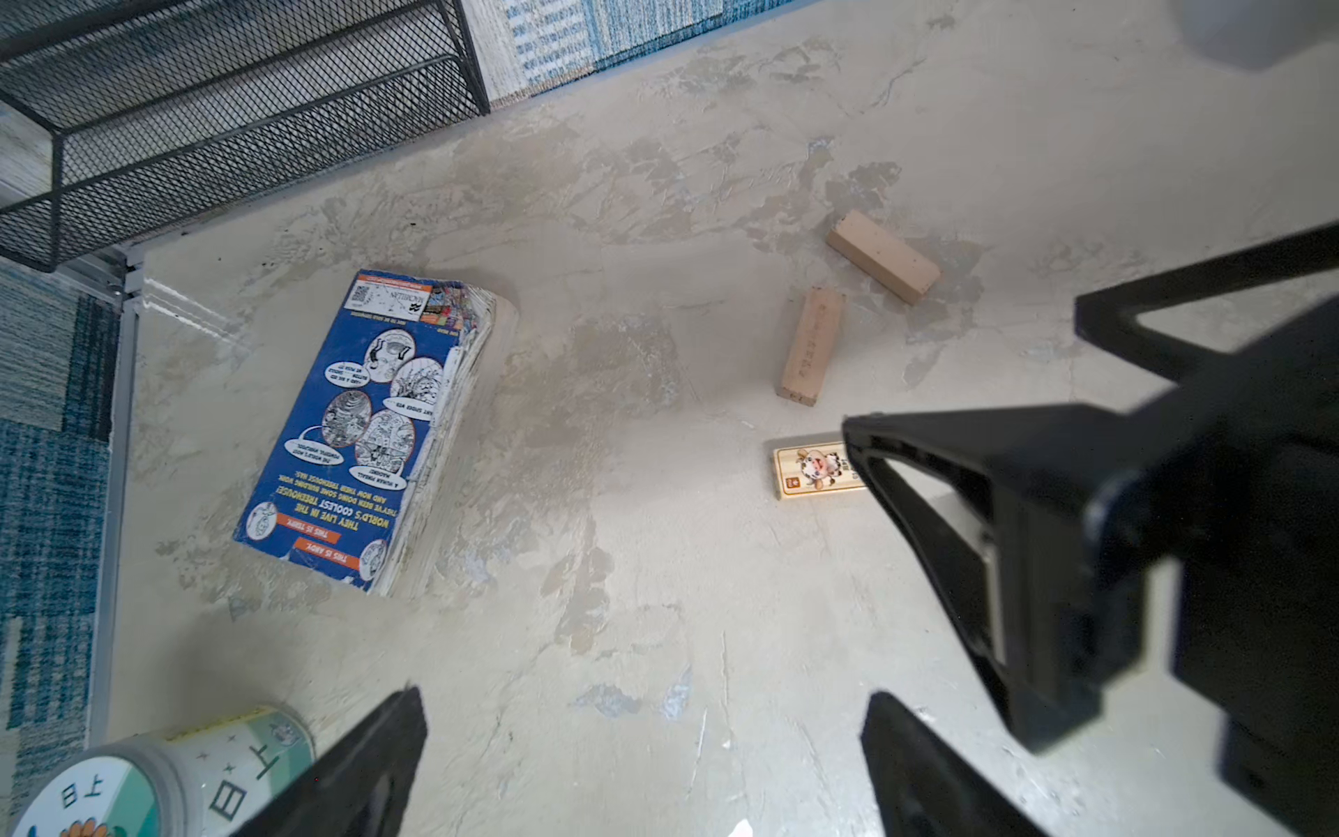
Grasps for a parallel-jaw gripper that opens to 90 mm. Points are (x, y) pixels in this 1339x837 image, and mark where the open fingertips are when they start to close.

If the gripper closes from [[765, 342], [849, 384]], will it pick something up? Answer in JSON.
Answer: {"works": true}

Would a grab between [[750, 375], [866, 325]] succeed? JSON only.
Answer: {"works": true}

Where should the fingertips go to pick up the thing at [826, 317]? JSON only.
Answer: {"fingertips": [[777, 338], [844, 360]]}

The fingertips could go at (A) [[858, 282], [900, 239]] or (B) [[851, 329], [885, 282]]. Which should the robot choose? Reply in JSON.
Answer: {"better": "A", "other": "finger_hits_object"}

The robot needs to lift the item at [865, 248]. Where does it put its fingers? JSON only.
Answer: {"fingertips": [[840, 287], [914, 233]]}

